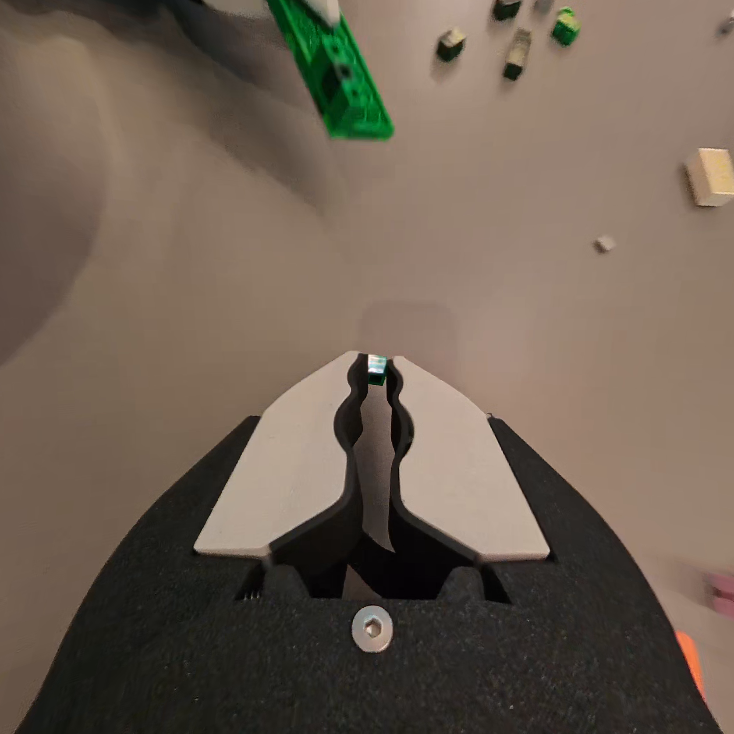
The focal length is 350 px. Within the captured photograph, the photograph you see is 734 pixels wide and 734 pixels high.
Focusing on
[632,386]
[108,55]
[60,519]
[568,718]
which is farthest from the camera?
[108,55]

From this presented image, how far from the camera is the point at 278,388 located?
0.162 m

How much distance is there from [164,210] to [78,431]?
11.1 centimetres

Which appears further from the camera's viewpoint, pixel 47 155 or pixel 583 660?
pixel 47 155

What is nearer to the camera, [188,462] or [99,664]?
[99,664]

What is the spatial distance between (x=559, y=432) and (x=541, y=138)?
0.584 feet

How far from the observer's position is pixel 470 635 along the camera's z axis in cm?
4.6

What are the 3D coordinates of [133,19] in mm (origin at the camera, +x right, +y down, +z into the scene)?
(-131, -195, 213)

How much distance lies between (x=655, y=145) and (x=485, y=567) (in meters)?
0.290

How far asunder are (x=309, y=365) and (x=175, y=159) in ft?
0.428

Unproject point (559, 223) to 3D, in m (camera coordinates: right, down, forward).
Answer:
(0.110, -0.081, 0.202)

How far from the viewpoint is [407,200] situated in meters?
0.197

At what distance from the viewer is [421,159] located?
0.676 ft

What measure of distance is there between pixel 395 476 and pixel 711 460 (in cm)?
19.1

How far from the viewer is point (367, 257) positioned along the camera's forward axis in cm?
18.5

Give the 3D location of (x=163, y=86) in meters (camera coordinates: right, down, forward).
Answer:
(-0.110, -0.151, 0.202)

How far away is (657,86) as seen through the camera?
24.0 cm

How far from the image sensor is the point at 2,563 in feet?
0.437

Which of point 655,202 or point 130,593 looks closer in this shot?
point 130,593

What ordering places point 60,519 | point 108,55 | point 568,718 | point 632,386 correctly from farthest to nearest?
1. point 108,55
2. point 632,386
3. point 60,519
4. point 568,718

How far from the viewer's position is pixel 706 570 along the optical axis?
0.154 m

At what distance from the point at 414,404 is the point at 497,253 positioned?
132 millimetres

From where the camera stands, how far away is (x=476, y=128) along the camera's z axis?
0.710 ft
